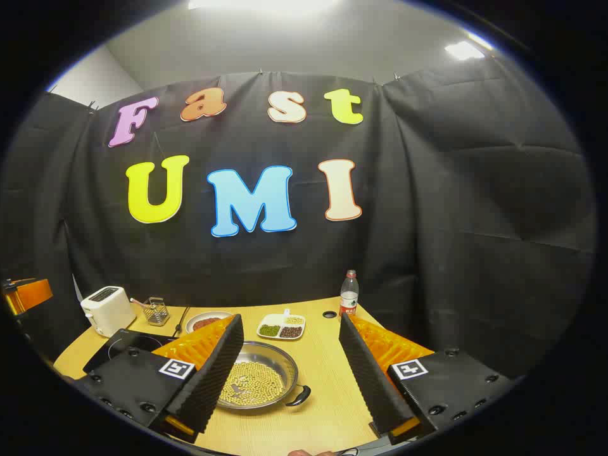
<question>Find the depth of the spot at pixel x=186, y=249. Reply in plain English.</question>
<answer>The spot at pixel x=186, y=249 has a depth from the camera of 74.8 cm.</answer>
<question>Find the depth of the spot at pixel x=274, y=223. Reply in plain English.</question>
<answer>The z-distance from the camera to the spot at pixel x=274, y=223 is 82.0 cm.</answer>
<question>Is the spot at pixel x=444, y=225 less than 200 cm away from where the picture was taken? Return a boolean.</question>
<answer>true</answer>
